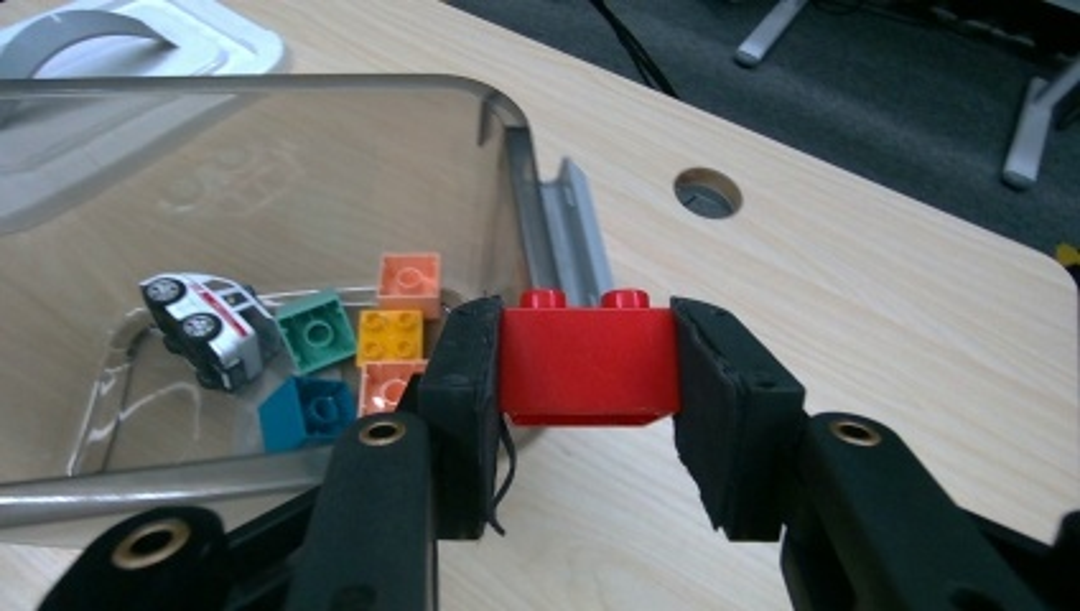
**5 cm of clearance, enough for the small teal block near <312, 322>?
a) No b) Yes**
b) Yes

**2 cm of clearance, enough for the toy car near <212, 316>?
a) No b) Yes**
a) No

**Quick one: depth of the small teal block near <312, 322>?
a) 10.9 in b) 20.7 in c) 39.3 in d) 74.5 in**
a) 10.9 in

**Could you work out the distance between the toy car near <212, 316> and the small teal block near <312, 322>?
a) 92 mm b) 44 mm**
b) 44 mm

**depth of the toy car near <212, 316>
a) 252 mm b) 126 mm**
a) 252 mm

